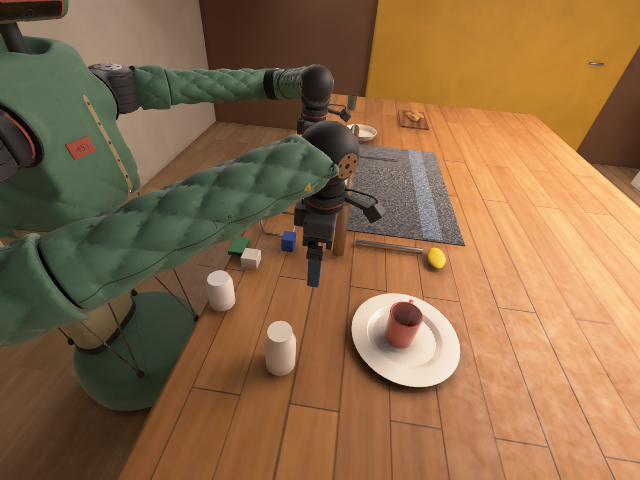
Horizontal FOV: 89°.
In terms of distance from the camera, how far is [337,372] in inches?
30.36

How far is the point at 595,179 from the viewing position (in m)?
1.658

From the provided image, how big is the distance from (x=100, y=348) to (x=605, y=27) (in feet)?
14.566

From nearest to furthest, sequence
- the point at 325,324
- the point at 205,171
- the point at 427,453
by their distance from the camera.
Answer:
1. the point at 205,171
2. the point at 427,453
3. the point at 325,324

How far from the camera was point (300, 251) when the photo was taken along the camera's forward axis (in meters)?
1.095

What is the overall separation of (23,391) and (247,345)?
1.350 m

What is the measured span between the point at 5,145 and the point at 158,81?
47.0cm

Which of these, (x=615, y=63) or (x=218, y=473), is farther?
(x=615, y=63)

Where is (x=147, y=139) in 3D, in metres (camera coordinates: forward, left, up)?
(2.736, 1.459, 0.850)

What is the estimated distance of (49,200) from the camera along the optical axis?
32.02 inches

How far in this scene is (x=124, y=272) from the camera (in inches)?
12.53

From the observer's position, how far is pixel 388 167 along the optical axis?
5.259 ft

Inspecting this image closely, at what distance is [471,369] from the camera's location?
799mm

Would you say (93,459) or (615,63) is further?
(615,63)

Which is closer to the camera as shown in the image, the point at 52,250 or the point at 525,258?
the point at 52,250

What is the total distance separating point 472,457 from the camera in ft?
2.133

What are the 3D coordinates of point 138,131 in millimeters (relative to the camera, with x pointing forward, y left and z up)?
(2609, 1464, 875)

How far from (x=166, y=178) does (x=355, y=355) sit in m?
2.683

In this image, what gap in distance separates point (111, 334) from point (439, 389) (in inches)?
52.54

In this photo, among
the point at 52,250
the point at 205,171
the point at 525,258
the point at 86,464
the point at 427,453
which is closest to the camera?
the point at 52,250

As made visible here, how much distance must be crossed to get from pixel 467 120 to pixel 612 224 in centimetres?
120.2

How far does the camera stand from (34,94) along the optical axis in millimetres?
728

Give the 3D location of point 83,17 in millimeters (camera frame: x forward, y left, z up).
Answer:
(1971, 1442, 1356)
